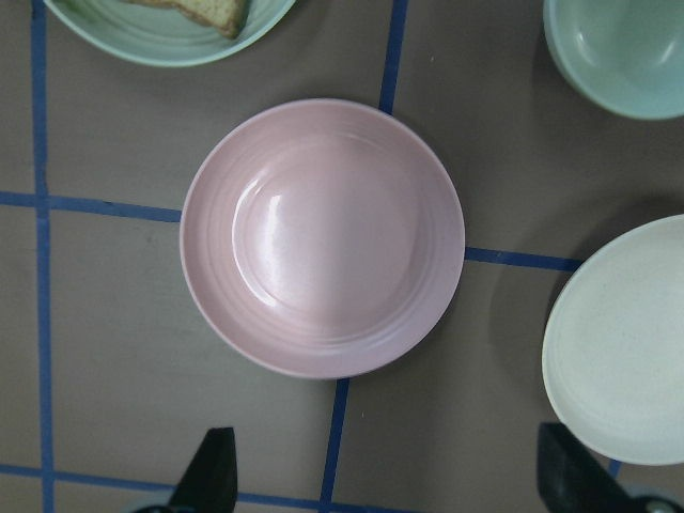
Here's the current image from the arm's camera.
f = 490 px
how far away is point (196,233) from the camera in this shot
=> 35.1 centimetres.
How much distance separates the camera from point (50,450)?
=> 42.0 centimetres.
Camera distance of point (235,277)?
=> 37.0 centimetres.
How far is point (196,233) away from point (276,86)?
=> 11.8 centimetres.
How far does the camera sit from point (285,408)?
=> 41.0 centimetres.
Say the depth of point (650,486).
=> 42.8 centimetres.
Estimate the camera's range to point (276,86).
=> 34.3 centimetres.
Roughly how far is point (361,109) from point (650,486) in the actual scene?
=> 40.5 centimetres.
